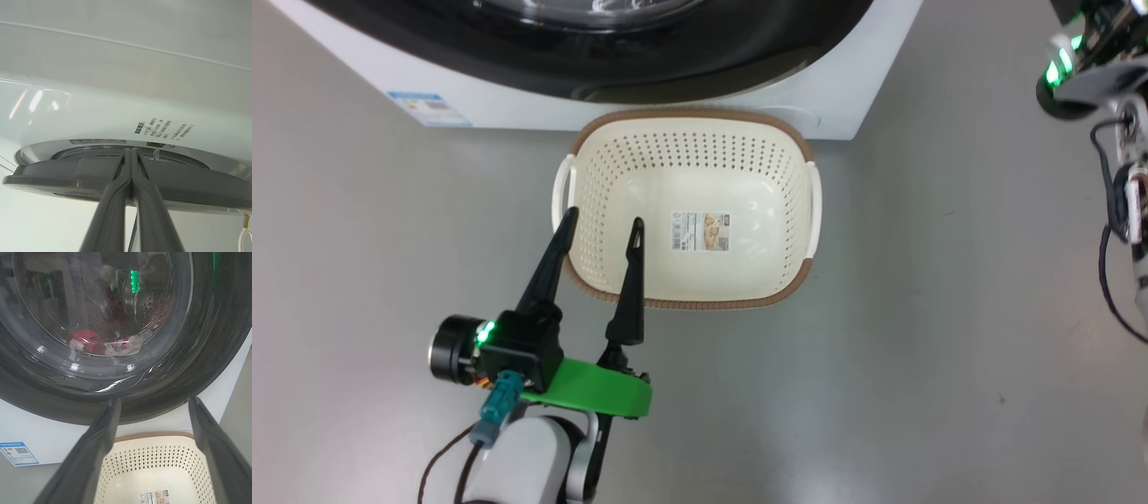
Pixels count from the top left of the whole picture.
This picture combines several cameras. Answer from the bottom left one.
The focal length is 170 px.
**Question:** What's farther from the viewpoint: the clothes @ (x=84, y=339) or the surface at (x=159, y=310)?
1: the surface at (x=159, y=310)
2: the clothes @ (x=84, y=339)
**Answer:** 2: the clothes @ (x=84, y=339)

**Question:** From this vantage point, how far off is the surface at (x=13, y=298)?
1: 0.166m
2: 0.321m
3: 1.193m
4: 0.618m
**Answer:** 2: 0.321m

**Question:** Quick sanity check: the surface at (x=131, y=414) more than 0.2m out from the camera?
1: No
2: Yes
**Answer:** 2: Yes

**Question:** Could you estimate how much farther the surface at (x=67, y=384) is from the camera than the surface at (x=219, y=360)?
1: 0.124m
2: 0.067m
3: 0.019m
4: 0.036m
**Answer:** 2: 0.067m

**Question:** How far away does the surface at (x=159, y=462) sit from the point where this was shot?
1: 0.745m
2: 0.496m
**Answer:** 2: 0.496m

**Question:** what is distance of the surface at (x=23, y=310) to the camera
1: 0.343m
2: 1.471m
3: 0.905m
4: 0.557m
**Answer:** 1: 0.343m

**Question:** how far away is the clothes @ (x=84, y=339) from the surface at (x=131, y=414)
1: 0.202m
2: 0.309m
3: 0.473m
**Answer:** 1: 0.202m

